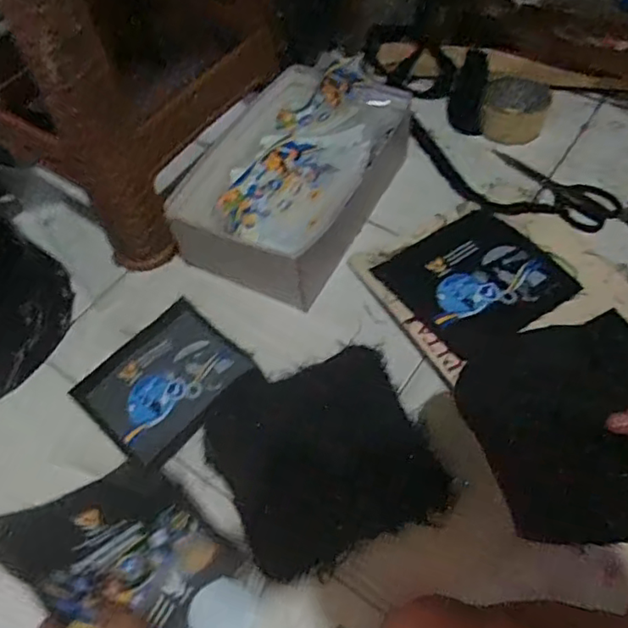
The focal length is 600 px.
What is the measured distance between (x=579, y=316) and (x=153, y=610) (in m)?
0.516

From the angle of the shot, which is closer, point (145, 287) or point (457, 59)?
point (145, 287)

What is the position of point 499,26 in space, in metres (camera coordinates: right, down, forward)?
(0.275, -0.426, 0.891)

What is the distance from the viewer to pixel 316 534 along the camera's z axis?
57.8 cm

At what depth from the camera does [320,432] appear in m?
0.614

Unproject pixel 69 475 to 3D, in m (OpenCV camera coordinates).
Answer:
(-0.257, 0.169, 0.629)

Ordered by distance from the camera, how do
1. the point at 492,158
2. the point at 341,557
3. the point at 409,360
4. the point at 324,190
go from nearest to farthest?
the point at 341,557, the point at 409,360, the point at 324,190, the point at 492,158

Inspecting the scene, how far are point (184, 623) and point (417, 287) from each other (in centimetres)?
41.8

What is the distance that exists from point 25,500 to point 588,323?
624 mm

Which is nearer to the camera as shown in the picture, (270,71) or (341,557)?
(341,557)

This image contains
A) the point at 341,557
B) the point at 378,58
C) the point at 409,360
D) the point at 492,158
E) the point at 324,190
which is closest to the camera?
the point at 341,557

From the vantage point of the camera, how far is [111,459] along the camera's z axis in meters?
0.631

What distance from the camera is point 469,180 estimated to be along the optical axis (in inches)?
31.86

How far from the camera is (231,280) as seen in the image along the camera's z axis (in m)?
0.748

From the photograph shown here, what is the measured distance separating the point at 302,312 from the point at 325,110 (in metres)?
0.279

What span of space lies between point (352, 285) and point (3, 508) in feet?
1.489

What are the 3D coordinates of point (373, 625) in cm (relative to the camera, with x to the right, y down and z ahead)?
(5.3, 27.8, 53.4)

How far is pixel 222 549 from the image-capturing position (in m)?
0.575

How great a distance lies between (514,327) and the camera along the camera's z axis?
653 millimetres

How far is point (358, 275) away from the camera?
2.416ft

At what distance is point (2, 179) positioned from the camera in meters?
0.848

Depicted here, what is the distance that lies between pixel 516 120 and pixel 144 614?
73.8cm

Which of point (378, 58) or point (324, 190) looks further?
point (378, 58)
